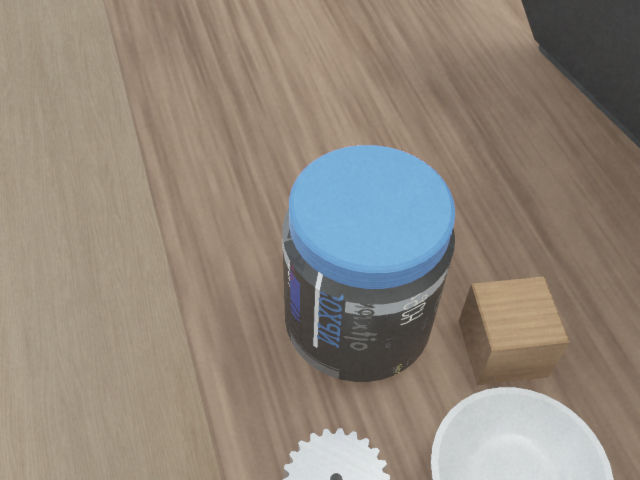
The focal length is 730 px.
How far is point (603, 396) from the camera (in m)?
0.354
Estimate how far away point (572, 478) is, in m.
0.323
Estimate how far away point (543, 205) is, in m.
0.427
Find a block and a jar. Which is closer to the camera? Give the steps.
Block: pixel (512, 330), depth ≈ 33.4 cm
Jar: pixel (365, 260), depth ≈ 28.3 cm
Compare the depths: 28.3 < 33.4
Closer to the camera: jar
